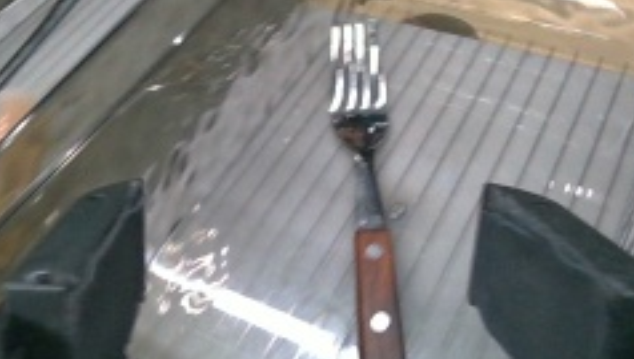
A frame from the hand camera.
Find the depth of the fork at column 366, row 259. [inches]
I'd say 8.5 in.

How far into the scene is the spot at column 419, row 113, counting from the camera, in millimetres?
About 261 mm from the camera.

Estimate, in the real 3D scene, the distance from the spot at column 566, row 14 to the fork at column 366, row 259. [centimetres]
Around 15.5 cm, point to point.

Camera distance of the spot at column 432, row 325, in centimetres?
About 20.4 cm from the camera.

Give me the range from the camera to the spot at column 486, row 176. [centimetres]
It's 24.0 cm away.

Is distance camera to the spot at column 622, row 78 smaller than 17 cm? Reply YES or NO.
NO

